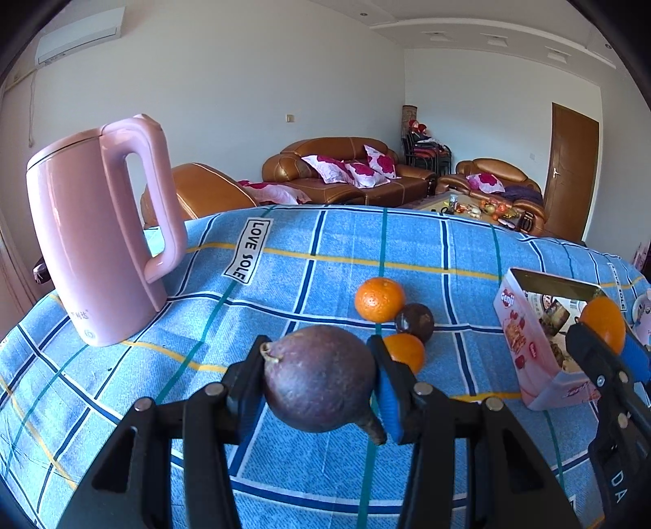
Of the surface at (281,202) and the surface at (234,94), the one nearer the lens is the surface at (281,202).
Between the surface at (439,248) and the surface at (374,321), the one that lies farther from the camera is the surface at (439,248).
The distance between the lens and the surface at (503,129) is 253.9 centimetres.
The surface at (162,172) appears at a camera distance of 17.4 centimetres.
